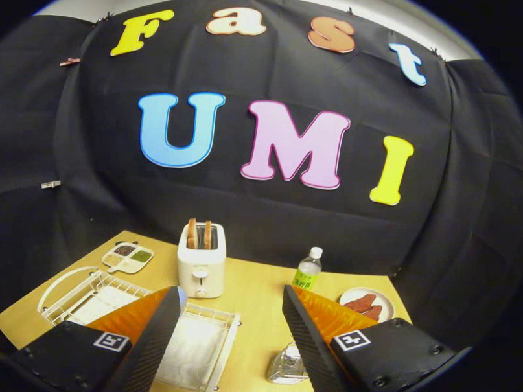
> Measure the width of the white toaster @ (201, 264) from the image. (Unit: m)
0.112 m.
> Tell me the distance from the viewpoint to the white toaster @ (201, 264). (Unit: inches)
18.2 in.
